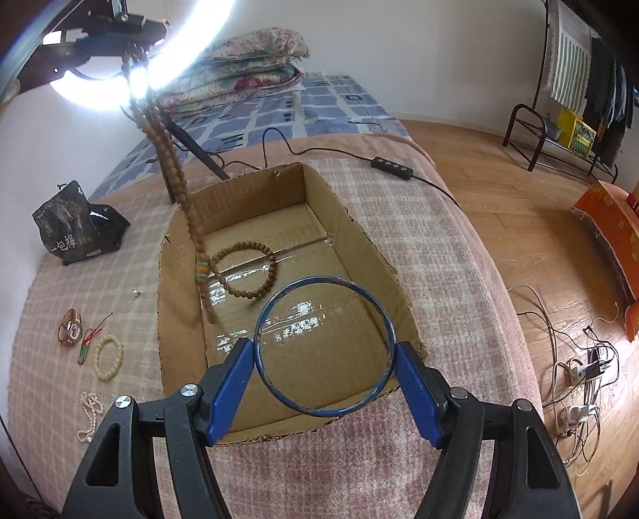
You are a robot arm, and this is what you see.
Determine whether the open cardboard box at (360, 240) is located at a distance greater than 400 mm from the camera.

Nope.

camera to the spot at (235, 159) distance pls
Measure in millimetres. Leave out the unit.

418

What depth would a depth sensor at the camera report for the spot at (439, 219) in millimetres? Leave out the unit.

285

Judge whether the spot at (340, 391) lies more than 93 mm away from the camera.

Yep.

Which of these two is further from the camera: the spot at (264, 91), the spot at (222, 319)?

spot at (264, 91)

Along the viewing direction, how far away is the spot at (213, 81) in millimetres? Leave out the unit.

701

what is distance between the open cardboard box at (360, 240) and the spot at (222, 319)
Measure in millimetres. Leave out the unit.

148

